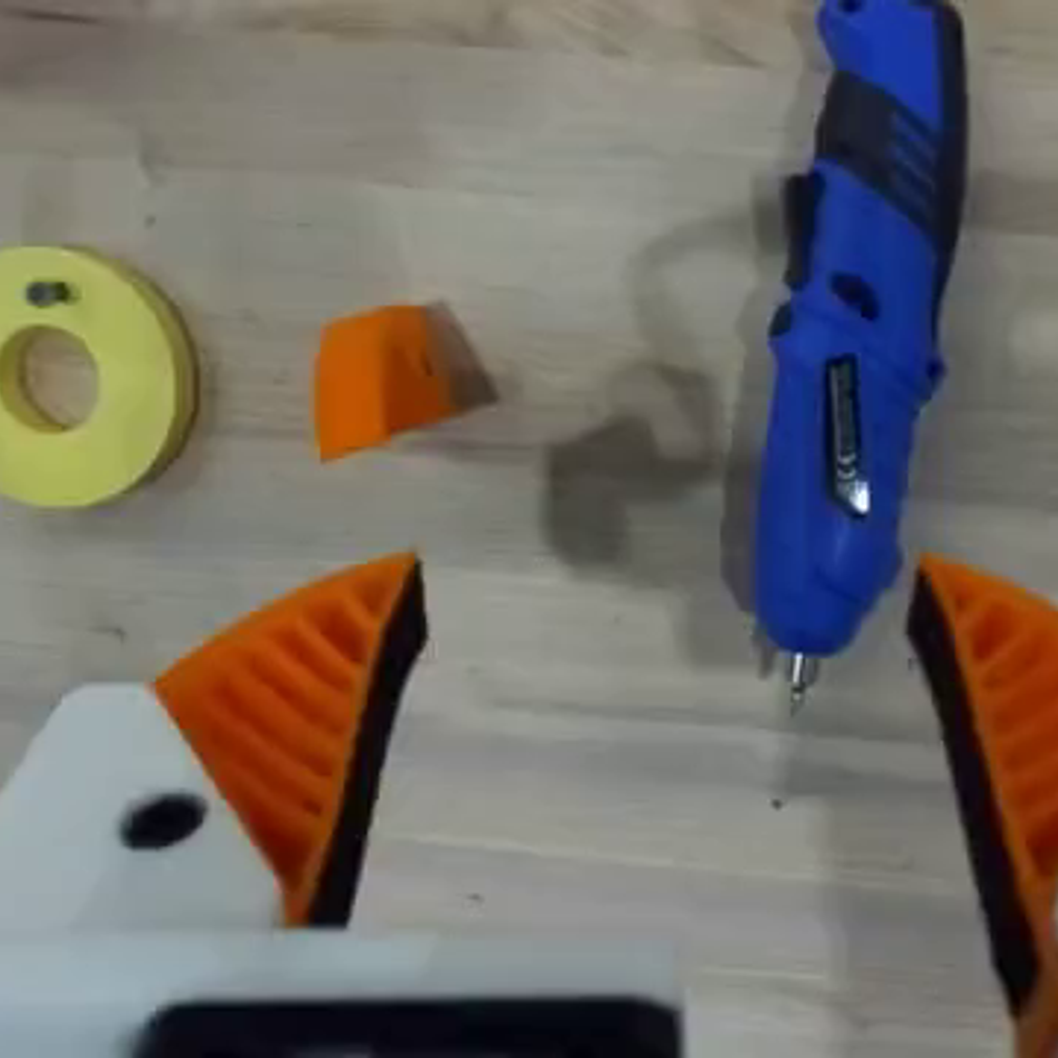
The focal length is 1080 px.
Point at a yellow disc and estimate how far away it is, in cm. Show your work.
Location: (48, 465)
Opposite edges: (57, 248), (57, 506)
Size in pixels = 506 - 248 = 258 px
Physical size ≈ 8.8 cm
Depth = focal length * physical size / size in pixels = 1080 * 8.8 / 258 = 36.8 cm
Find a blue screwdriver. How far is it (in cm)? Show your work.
Location: (877, 195)
Opposite edges: (771, 345), (941, 363)
Size in pixels = sqrt((941 - 771)^2 + (363 - 345)^2) = 171 px
Physical size ≈ 5.3 cm
Depth = focal length * physical size / size in pixels = 1080 * 5.3 / 171 = 33.5 cm
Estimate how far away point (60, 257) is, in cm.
35.8
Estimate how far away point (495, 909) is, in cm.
41.4
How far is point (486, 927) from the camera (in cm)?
41.6
